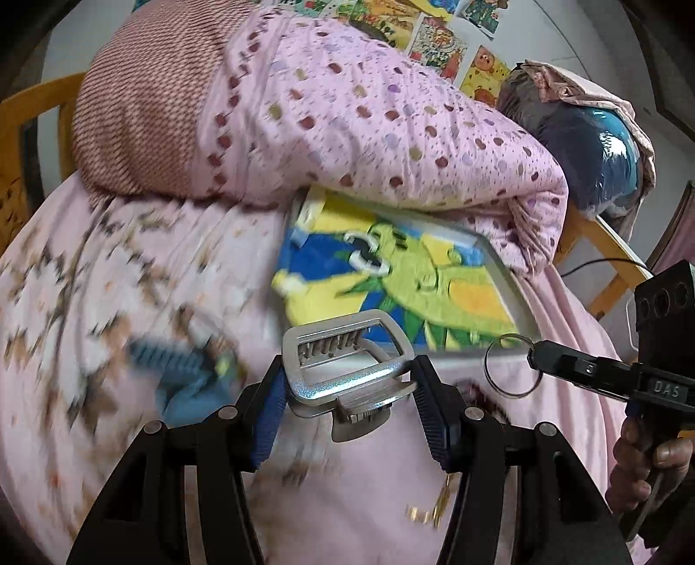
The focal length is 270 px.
From where the camera sits, does the bright cloth @ column 391, row 278 lie nearer than the spot at column 410, row 478? Reply YES or NO.

NO

How far does the shallow white tray @ column 463, row 279 lie from the point of view of this shot, in cm? Number only.

39.1

Which one is more in the foreground, the rolled pink quilt @ column 369, row 113 or the spot at column 356, row 378?

spot at column 356, row 378

